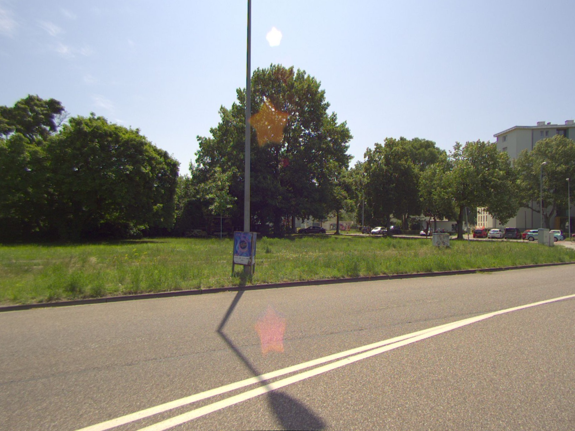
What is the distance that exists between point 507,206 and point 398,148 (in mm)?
15615

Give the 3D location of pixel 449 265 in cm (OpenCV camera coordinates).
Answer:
(590, 178, 1297)

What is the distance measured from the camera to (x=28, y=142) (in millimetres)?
24592

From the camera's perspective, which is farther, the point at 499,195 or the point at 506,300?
the point at 499,195

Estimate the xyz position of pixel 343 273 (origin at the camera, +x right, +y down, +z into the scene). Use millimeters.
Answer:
(1664, 1668, 10563)

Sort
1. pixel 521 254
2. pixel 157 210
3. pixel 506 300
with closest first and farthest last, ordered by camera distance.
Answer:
pixel 506 300, pixel 521 254, pixel 157 210

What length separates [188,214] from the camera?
42576 mm

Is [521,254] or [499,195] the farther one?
[499,195]

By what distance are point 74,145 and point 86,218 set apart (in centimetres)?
878

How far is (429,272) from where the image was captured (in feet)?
39.8

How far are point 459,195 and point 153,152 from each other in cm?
3286

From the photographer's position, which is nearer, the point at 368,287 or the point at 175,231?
the point at 368,287

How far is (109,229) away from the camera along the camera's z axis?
37.8m

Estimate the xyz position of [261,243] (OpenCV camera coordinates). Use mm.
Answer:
(-1537, 1578, 20449)

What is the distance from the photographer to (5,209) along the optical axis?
31.4m

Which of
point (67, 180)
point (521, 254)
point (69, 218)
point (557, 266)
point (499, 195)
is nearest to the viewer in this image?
point (557, 266)

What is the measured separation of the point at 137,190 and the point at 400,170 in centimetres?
3593

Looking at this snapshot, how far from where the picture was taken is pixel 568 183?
197 feet

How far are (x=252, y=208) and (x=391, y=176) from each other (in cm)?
1935

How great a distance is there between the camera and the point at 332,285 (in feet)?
30.4

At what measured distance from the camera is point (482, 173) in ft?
130

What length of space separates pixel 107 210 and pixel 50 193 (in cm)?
840

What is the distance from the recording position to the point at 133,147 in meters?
27.3
